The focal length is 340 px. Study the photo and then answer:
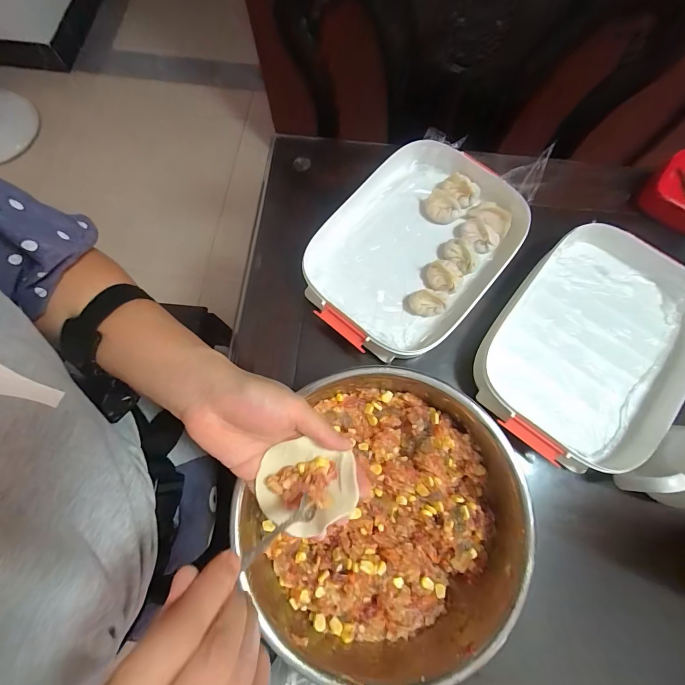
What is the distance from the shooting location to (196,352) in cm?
25.8

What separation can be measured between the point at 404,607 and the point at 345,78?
856 mm

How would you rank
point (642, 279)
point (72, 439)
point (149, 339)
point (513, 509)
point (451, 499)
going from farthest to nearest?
point (642, 279) → point (451, 499) → point (513, 509) → point (149, 339) → point (72, 439)

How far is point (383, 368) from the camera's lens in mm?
347

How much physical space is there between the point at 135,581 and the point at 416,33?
2.532 feet

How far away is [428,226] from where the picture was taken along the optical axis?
506mm

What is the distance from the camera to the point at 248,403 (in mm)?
245

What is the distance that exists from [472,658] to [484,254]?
447 millimetres

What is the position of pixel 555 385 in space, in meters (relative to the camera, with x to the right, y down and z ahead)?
(0.274, 0.055, 0.444)

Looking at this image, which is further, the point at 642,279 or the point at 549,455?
the point at 642,279

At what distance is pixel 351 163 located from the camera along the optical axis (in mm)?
545

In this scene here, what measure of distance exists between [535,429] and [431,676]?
259 mm

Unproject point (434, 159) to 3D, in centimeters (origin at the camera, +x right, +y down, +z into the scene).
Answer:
(13.5, -27.0, 50.6)

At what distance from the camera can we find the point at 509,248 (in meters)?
0.460

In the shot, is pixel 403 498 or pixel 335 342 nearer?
pixel 403 498

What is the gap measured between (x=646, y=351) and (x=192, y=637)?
570mm

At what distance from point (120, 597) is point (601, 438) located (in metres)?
0.518

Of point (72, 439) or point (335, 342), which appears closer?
point (72, 439)

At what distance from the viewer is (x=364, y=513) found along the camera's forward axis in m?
0.367

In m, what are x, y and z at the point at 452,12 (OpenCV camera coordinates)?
(0.155, -0.466, 0.486)

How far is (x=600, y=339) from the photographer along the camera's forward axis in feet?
1.511

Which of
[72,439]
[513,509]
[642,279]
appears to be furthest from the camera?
[642,279]

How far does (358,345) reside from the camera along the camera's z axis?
0.433 meters
